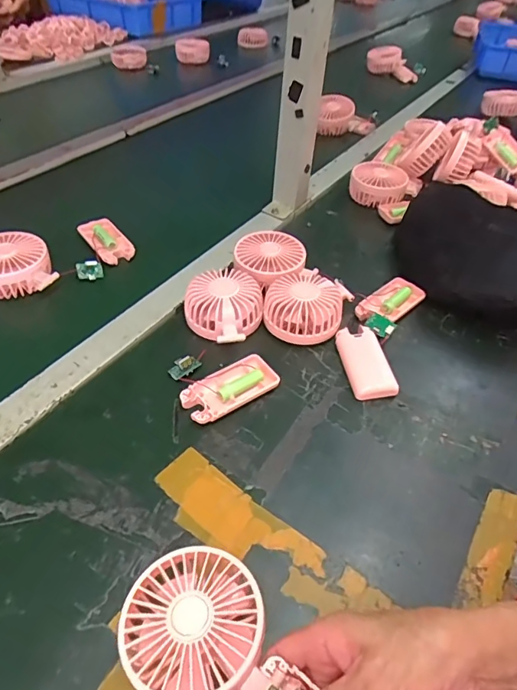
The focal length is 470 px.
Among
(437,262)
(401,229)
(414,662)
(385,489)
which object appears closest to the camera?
(414,662)

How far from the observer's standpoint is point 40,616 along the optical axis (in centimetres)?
32.5

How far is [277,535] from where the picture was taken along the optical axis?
372mm

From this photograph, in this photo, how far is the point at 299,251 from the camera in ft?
1.896

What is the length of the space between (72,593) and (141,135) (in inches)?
31.43

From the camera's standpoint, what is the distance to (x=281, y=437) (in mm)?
441

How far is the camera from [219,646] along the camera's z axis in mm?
277

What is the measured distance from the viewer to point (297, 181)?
67.7cm

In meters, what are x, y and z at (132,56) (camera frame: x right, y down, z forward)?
(-0.292, -0.669, 1.093)

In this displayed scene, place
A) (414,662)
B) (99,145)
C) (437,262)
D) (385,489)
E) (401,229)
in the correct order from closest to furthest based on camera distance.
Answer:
(414,662) → (385,489) → (437,262) → (401,229) → (99,145)

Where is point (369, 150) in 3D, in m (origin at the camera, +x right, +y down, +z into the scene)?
(0.207, -0.365, 0.885)

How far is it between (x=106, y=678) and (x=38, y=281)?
0.399 meters

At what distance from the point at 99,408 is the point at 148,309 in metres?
0.140

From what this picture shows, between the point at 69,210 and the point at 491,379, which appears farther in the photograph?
the point at 69,210

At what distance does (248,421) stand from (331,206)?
1.374 ft

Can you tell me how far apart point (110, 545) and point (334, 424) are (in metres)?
0.221

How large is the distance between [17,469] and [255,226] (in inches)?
16.76

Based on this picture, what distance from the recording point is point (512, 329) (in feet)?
1.815

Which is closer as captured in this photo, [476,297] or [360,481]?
[360,481]

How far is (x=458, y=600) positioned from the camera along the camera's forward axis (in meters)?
0.345

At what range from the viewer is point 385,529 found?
15.07 inches

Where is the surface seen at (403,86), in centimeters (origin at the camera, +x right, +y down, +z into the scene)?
(36.8, -65.7, 119.7)
